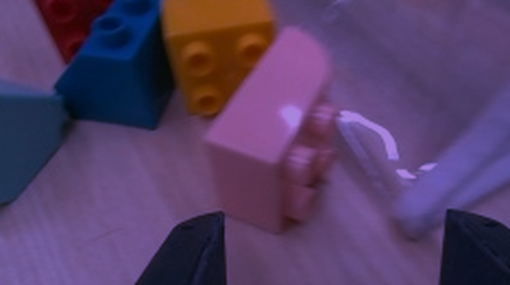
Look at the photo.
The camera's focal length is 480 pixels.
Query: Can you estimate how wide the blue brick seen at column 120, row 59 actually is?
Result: 2.9 centimeters
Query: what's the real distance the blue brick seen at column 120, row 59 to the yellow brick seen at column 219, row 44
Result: 2.8 centimeters
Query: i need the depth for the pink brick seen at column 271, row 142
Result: 11.2 centimeters
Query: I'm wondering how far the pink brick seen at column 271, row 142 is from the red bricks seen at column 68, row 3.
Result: 9.5 centimeters
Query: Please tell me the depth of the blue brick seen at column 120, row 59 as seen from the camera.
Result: 13.4 centimeters
